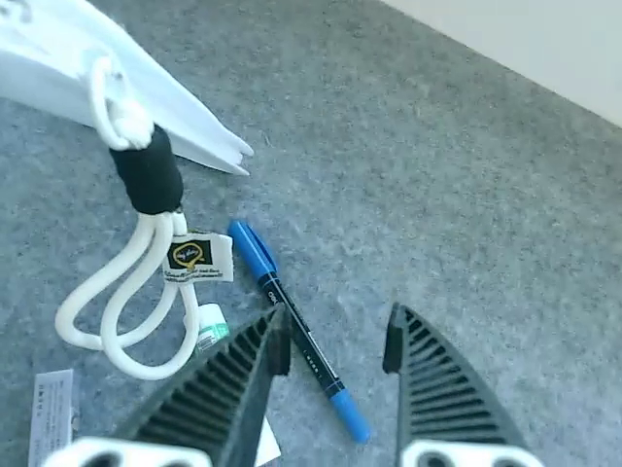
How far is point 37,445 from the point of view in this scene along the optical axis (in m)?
0.181

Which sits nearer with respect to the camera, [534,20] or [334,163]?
[334,163]

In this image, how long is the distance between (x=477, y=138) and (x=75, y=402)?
325 millimetres

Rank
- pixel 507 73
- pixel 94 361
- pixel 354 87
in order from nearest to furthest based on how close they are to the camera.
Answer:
1. pixel 94 361
2. pixel 354 87
3. pixel 507 73

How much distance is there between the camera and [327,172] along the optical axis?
30.9 centimetres

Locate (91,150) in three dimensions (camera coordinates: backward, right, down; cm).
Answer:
(-28.3, -14.8, -5.4)

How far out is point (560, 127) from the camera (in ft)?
1.258

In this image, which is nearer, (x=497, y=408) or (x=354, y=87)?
(x=497, y=408)

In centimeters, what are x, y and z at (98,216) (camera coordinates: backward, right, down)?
(-25.9, -13.1, -1.0)

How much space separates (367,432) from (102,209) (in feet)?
0.640

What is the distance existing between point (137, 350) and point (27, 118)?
0.591 feet

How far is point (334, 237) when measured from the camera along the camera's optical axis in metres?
0.280

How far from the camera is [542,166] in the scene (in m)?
0.352

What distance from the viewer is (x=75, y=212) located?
257 mm

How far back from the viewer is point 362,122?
343mm

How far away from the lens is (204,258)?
174 millimetres

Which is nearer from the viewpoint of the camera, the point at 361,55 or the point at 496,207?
the point at 496,207

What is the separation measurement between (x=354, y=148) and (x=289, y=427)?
19.8 centimetres

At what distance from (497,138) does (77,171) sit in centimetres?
31.1

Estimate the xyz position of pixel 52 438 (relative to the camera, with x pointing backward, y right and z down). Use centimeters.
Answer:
(-18.3, -11.3, 8.5)

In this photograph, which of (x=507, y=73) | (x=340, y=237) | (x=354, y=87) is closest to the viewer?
(x=340, y=237)

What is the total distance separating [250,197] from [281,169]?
0.109 feet

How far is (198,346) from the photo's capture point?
0.703 feet
